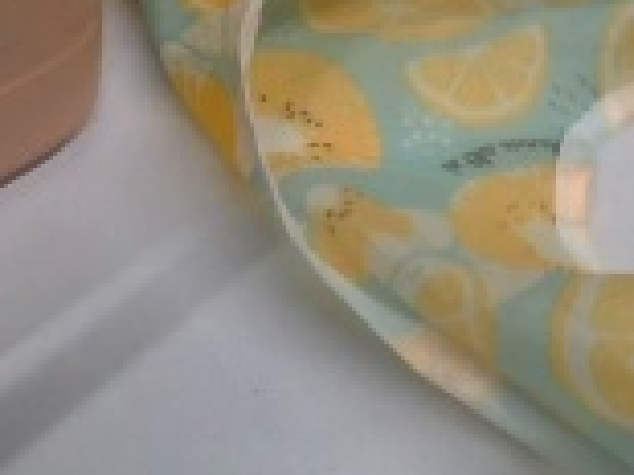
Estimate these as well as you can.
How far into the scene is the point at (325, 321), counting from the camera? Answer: 16.7 cm
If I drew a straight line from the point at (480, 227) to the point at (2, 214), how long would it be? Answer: 9.5 cm
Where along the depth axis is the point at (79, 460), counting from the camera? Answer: 14.1 cm
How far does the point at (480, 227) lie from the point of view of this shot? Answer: 18.3 cm
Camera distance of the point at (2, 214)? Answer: 17.1 cm
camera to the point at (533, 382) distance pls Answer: 15.3 cm
